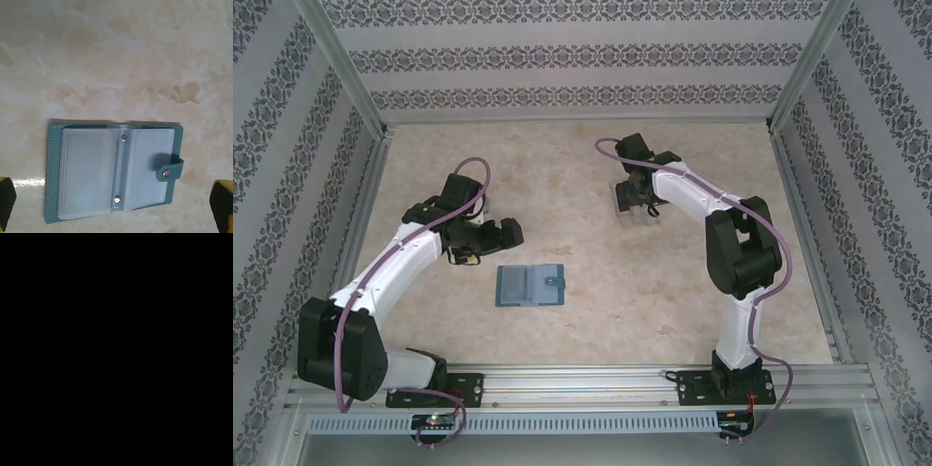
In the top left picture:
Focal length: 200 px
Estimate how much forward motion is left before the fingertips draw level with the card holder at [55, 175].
about 8.0cm

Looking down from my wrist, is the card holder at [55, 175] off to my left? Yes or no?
yes

